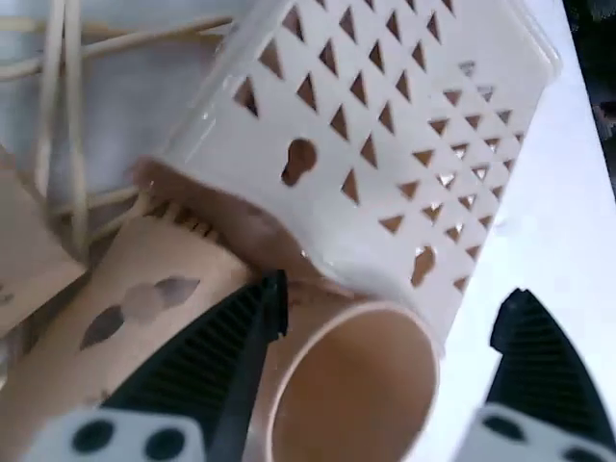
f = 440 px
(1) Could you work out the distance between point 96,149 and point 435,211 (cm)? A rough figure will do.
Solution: 16 cm
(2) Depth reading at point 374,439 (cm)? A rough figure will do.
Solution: 19 cm
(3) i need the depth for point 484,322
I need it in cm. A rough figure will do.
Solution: 31 cm
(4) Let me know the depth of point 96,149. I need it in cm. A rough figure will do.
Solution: 20 cm
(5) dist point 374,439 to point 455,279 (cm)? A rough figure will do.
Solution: 8 cm
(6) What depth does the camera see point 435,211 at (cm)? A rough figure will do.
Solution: 21 cm
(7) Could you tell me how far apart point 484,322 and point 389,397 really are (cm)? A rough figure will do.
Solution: 14 cm
